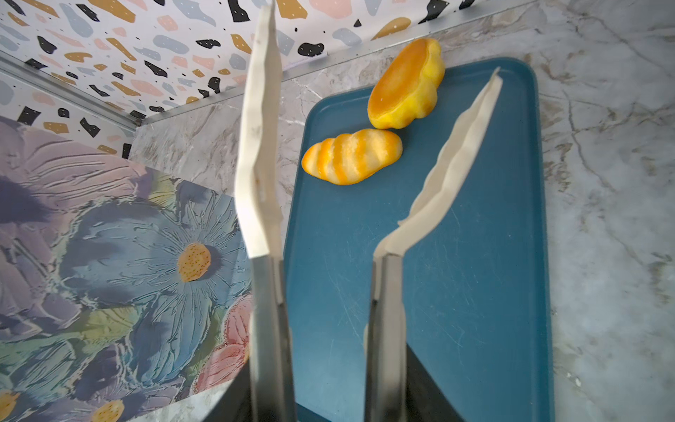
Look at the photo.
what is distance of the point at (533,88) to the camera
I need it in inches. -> 8.9in.
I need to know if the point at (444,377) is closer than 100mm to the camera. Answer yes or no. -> No.
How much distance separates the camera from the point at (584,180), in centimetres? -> 20.3cm.
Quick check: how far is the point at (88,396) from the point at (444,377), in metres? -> 0.289m.
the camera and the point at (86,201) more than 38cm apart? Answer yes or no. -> No.
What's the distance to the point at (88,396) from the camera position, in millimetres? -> 179mm.
